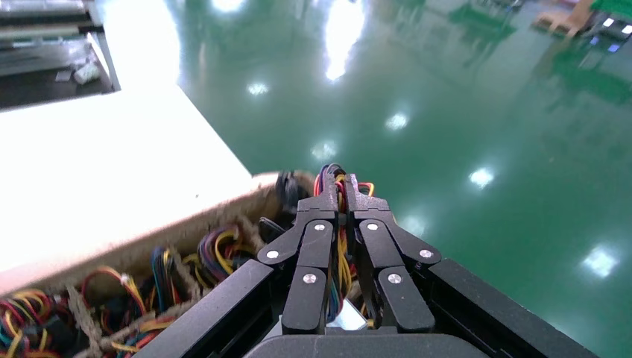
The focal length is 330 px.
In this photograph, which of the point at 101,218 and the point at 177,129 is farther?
the point at 177,129

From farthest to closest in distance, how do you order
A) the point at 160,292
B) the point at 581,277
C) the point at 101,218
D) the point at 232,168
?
the point at 581,277
the point at 232,168
the point at 101,218
the point at 160,292

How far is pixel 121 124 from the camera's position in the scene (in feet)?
2.82

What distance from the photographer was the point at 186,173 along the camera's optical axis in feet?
2.56

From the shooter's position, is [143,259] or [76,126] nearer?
[143,259]

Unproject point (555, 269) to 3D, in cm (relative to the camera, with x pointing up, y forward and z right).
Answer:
(-44.1, 163.2, 120.2)

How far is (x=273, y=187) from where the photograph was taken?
1.421 feet

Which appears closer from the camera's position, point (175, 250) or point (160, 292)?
point (160, 292)

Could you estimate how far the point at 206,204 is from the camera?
15.75 inches

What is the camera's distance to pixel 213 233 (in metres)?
0.36

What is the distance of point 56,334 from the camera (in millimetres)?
271

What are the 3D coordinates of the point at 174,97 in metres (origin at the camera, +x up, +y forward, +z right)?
(0.259, 0.982, -0.436)

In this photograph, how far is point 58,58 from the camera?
59.58 inches

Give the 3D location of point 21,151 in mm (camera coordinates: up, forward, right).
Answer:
(73, 742, -685)

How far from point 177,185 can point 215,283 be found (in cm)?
46.4

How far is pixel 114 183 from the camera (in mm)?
723

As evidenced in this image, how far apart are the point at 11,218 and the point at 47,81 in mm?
1078

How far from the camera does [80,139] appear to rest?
0.80 m

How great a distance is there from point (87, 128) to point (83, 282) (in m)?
0.67

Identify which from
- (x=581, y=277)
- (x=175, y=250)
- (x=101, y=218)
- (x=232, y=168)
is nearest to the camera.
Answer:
(x=175, y=250)

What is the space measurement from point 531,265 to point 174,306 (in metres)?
1.82

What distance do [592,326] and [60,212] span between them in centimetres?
199.5

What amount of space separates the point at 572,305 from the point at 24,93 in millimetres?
2551
